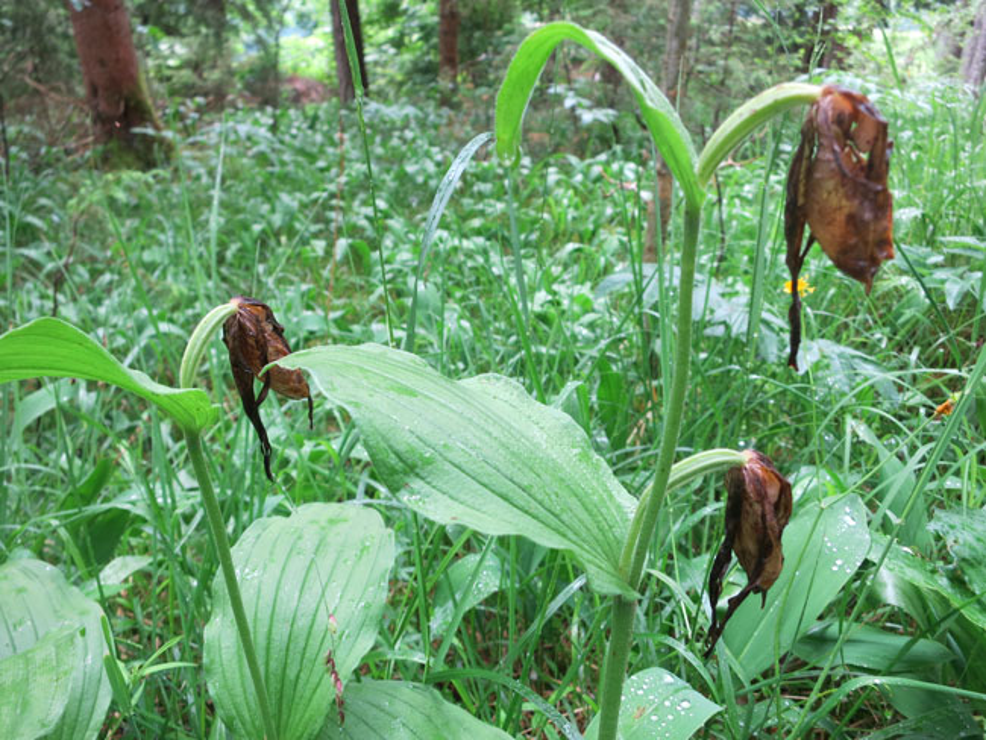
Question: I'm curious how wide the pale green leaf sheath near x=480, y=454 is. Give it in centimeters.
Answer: 4.5 cm

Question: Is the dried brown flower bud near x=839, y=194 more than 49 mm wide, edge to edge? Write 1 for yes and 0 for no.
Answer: 0

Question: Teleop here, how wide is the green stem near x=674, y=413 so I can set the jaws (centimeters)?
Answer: 0.5 cm

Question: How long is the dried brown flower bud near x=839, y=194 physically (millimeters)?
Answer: 68 mm

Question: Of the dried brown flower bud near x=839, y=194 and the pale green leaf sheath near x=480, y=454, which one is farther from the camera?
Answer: the pale green leaf sheath

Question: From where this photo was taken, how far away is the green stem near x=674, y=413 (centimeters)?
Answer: 27.1 cm

